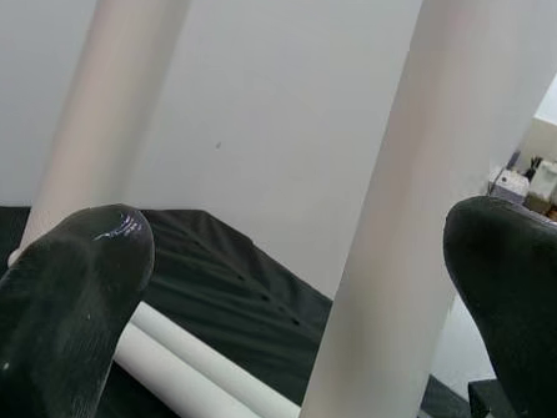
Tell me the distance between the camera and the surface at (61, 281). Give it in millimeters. 66 millimetres.
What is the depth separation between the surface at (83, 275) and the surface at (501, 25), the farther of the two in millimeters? 56 millimetres.
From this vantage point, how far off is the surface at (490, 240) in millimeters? 89 millimetres.
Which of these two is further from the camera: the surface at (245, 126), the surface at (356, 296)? The surface at (245, 126).
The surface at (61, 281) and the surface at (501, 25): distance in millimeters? 116 millimetres.
